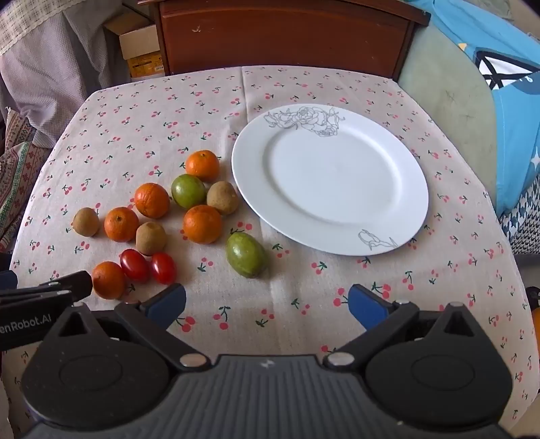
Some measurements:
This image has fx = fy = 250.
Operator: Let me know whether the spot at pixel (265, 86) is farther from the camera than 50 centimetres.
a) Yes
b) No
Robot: b
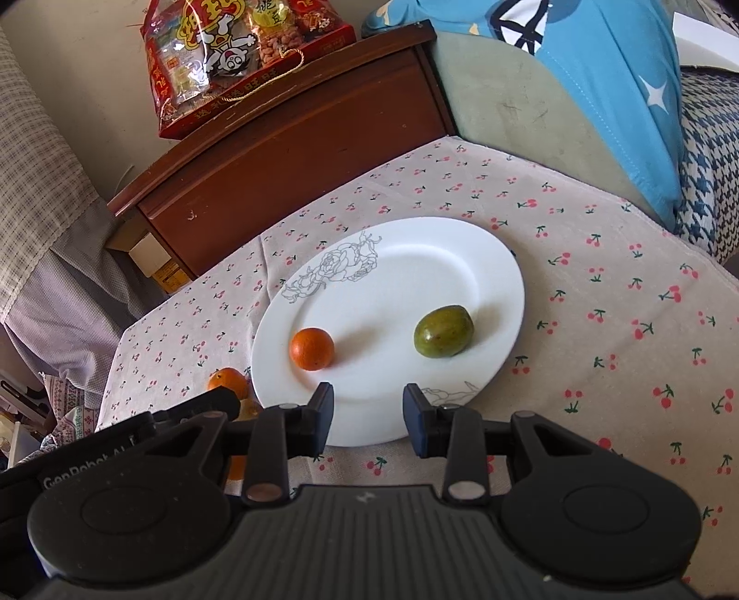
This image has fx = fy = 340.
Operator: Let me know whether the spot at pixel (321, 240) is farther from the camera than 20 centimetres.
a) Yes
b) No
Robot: a
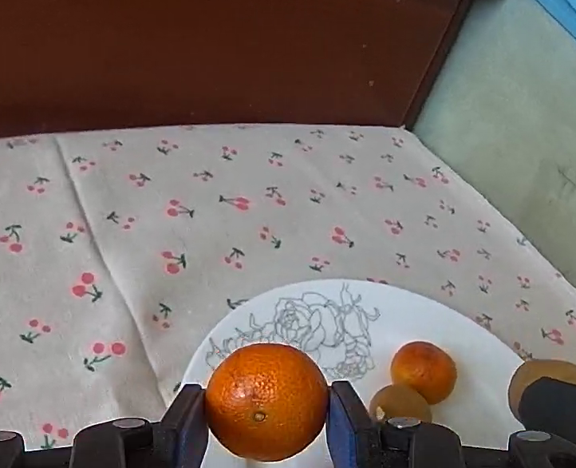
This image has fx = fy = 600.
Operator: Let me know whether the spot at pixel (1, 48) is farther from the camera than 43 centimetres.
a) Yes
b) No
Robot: b
